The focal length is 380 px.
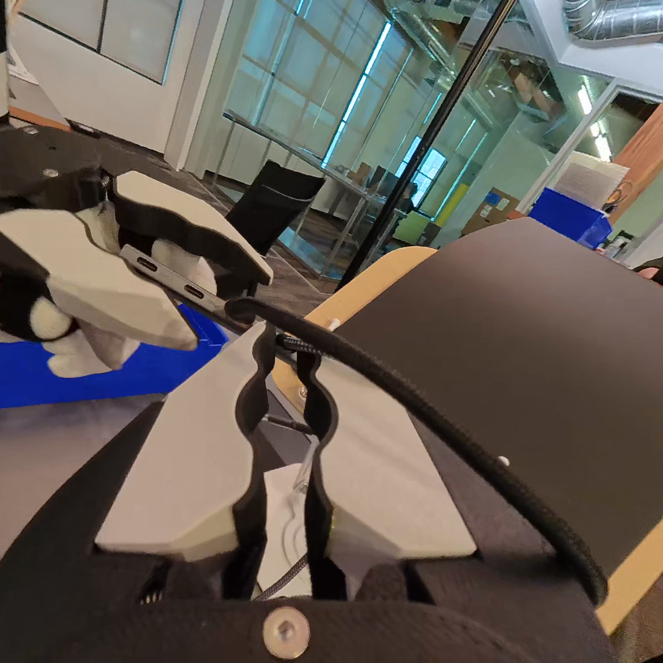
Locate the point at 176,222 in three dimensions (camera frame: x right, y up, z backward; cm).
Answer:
(-7.5, 5.0, -17.8)

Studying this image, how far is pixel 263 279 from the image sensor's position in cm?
17.9

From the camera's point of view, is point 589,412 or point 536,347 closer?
point 589,412

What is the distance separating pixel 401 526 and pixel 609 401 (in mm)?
364

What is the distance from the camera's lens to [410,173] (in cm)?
173.4

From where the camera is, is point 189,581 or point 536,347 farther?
point 536,347

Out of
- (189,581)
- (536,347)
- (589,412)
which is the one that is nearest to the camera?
(189,581)

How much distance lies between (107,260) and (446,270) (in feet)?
1.198

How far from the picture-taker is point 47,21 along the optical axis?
366.8cm

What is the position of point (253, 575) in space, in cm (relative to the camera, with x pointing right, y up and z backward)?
(-7.8, -24.3, -34.6)

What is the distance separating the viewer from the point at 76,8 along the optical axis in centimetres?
378.0

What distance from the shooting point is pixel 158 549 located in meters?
0.056

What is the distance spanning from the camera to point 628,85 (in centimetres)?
340.4

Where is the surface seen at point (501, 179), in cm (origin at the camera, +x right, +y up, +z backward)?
(211.2, 189.1, -548.3)

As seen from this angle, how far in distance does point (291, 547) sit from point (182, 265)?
333 mm

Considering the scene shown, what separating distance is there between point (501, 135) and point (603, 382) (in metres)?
6.070

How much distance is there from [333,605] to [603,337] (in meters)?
0.434

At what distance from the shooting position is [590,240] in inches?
58.66

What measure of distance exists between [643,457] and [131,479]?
0.386 metres

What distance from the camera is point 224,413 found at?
8.7cm

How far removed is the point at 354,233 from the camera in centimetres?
496.9

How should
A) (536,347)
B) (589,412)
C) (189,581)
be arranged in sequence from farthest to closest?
(536,347) → (589,412) → (189,581)

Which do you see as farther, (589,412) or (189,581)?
(589,412)
